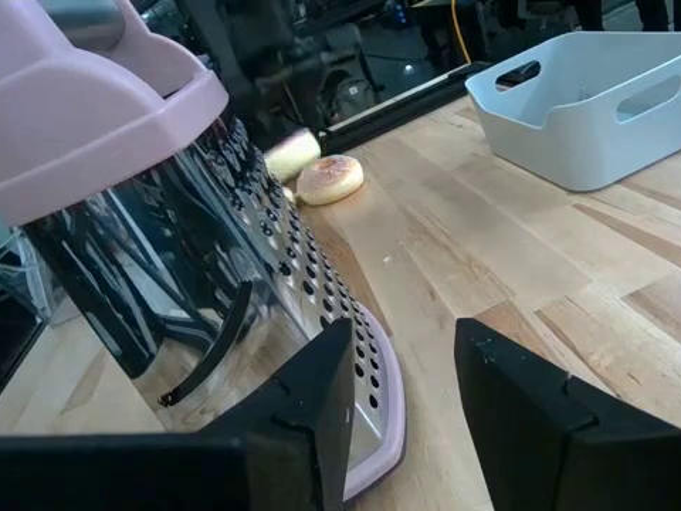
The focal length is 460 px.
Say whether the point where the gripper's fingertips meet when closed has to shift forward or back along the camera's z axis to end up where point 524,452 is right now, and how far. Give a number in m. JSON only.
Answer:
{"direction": "back", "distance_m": 0.039}

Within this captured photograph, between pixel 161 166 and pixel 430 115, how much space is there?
1.999 feet

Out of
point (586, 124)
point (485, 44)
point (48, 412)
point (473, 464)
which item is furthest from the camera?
point (485, 44)

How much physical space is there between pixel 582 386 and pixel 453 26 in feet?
12.263

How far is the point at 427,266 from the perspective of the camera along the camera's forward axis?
38.2 cm

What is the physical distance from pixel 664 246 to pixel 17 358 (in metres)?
0.691

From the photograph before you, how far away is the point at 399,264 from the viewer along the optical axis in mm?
398

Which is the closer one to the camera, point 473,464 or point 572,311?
point 473,464

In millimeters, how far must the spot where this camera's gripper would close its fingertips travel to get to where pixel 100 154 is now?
120

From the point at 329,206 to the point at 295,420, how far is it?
0.512 metres

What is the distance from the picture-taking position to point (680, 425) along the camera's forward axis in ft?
0.655

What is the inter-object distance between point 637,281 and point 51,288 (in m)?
0.728

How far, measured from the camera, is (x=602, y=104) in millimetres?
334

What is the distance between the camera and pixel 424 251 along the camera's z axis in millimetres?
400

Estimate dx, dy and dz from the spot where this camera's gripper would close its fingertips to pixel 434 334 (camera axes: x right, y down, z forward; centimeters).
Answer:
(4.8, 3.5, 20.3)

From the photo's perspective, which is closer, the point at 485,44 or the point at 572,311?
the point at 572,311

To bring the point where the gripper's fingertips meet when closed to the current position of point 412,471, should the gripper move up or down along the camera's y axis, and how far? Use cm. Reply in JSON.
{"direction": "down", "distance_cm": 9.3}

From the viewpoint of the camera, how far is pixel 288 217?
0.769ft

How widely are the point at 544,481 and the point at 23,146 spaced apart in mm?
175

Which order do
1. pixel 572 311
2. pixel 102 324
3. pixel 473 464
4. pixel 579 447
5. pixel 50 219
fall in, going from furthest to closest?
pixel 572 311, pixel 473 464, pixel 102 324, pixel 50 219, pixel 579 447

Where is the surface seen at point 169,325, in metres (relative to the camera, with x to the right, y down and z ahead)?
(-0.069, 0.028, 0.190)

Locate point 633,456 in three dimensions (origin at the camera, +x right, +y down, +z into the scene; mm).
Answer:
(30, 20, 45)

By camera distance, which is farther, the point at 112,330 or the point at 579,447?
the point at 112,330

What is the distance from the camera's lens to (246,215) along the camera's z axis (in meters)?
0.189

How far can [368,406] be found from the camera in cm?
23.1

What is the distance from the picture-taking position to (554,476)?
6.0 cm

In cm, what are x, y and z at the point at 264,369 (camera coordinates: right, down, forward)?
(-3.2, 4.8, 19.8)
